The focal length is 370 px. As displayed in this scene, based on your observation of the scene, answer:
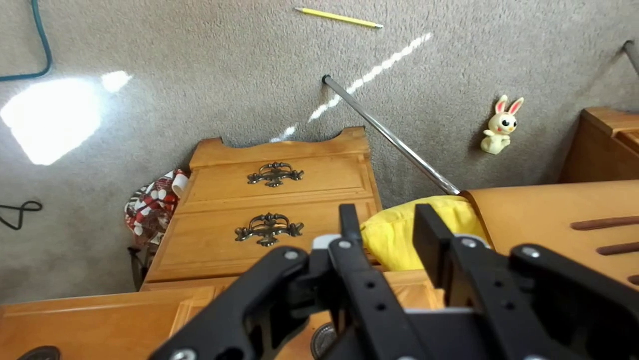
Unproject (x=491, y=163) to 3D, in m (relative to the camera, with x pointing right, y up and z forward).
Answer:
(0.397, 0.045, 0.858)

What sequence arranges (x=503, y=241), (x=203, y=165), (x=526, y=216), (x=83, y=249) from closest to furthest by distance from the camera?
(x=503, y=241), (x=526, y=216), (x=203, y=165), (x=83, y=249)

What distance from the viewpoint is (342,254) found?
0.397 feet

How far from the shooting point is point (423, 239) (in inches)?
6.06

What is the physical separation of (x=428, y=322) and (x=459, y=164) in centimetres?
82.0

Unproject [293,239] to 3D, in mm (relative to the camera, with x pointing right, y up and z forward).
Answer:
(-43, -85, 551)

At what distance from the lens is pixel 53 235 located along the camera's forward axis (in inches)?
37.99

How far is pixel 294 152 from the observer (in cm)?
74.6

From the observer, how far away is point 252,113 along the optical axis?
2.482 feet

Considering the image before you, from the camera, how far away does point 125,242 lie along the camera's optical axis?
3.212 ft

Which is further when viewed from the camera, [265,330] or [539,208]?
[539,208]

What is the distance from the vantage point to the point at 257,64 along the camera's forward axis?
0.698 meters

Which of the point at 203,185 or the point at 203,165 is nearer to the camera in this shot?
the point at 203,185

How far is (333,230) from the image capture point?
561mm

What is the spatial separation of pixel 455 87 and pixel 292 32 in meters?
0.340

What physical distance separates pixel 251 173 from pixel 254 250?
0.197 m

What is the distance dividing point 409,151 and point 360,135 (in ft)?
0.756
